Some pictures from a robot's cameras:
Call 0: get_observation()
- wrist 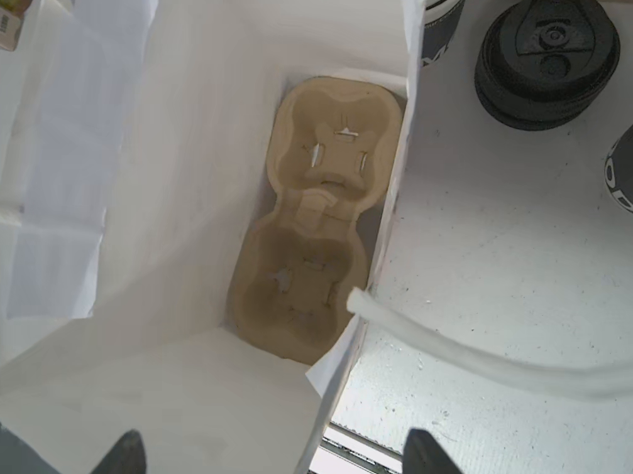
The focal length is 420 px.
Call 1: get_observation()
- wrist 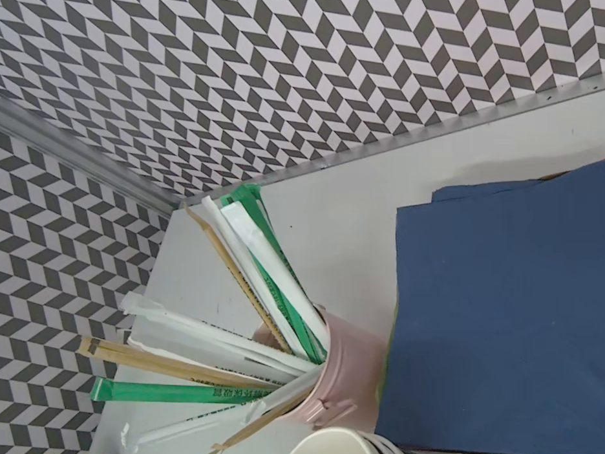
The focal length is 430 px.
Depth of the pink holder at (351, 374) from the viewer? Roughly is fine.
Approx. 36 centimetres.
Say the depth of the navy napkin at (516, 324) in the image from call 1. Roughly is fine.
Approx. 30 centimetres.
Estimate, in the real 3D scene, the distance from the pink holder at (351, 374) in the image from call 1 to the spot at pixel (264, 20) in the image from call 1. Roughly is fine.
Approx. 34 centimetres.
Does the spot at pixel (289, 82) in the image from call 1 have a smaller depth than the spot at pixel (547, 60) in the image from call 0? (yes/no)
No.
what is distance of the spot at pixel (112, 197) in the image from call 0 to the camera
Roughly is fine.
Approx. 19 centimetres.
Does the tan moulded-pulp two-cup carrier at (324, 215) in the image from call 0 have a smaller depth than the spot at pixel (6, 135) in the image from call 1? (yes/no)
Yes.
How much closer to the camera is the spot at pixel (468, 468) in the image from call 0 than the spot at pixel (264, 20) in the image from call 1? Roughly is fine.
11 centimetres.
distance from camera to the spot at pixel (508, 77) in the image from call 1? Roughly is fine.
Approx. 44 centimetres.
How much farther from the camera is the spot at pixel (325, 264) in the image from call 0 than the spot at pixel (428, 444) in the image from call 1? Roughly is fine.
5 centimetres.
